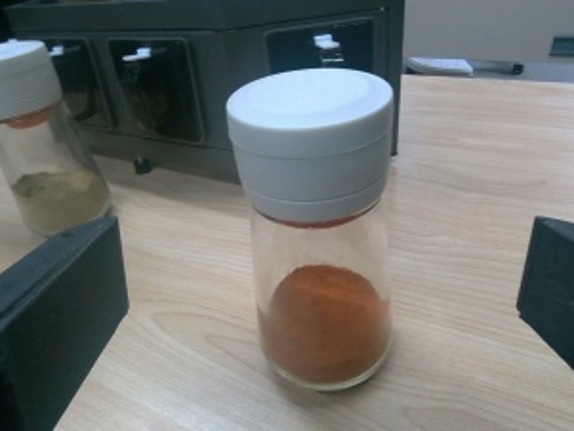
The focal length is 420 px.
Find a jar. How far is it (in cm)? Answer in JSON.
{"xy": [309, 117], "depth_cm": 11.7}
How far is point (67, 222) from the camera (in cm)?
29.5
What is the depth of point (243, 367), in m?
0.20
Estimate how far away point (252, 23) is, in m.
0.27
